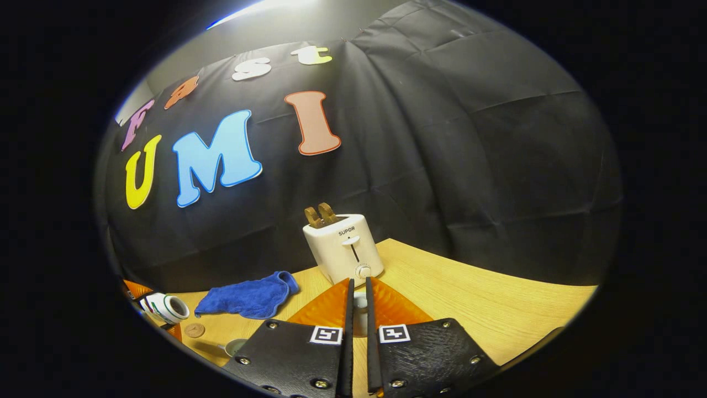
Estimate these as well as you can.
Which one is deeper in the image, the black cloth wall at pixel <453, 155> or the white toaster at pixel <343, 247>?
black cloth wall
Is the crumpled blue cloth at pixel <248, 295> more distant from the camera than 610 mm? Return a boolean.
false
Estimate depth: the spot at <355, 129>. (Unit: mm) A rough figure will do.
647
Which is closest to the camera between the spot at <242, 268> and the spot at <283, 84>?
spot at <242, 268>
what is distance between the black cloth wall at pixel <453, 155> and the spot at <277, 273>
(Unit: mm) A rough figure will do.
599
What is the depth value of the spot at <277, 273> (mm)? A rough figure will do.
384
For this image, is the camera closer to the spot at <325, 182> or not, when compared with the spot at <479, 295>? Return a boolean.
false
